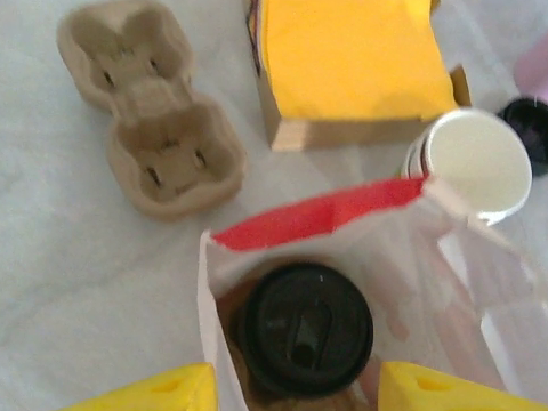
- Where does the takeout coffee cup at (484, 159) sit, left or right, with respect to the gripper?
- right
- Give the along-axis distance from the fingertip plane to the takeout coffee cup at (484, 159). Report lengths in cm. A rough figure will do. Write numbers in words.
- twenty-five centimetres
- my fingertips and the lidded cup at (304, 327): how far apart? Report lengths in cm. A rough figure will do. Write numbers in words.
- nineteen centimetres
